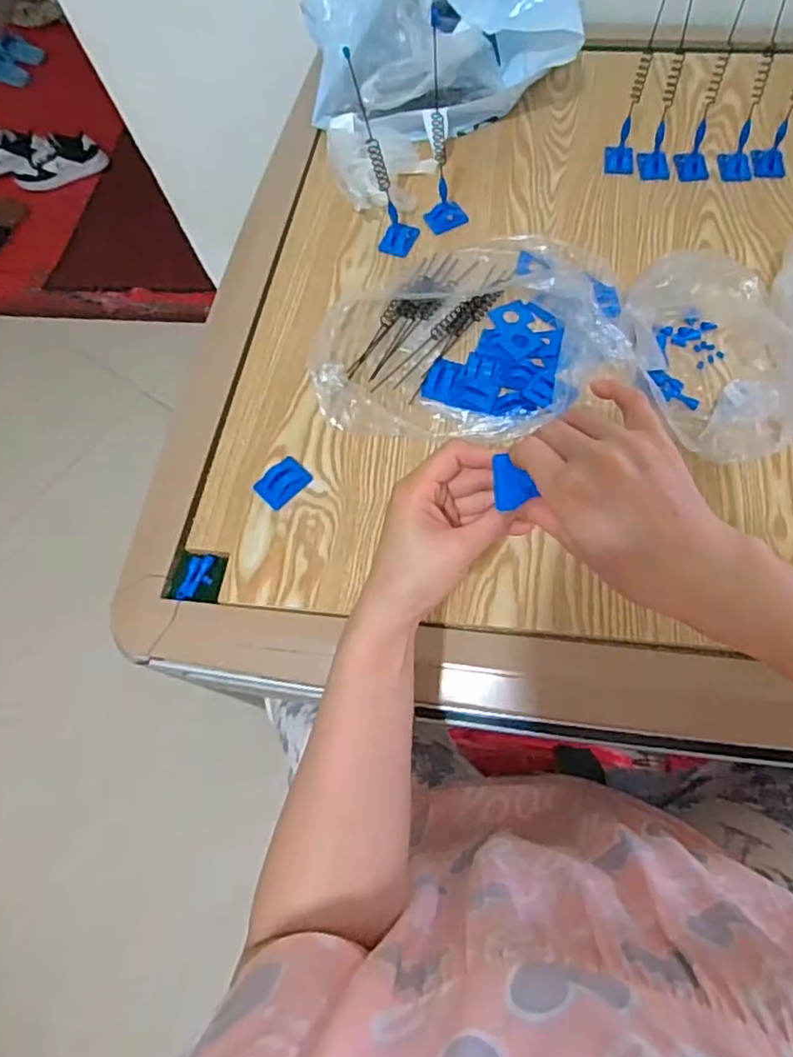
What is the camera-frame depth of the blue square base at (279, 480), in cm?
57.0
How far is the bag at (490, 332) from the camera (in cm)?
60.4
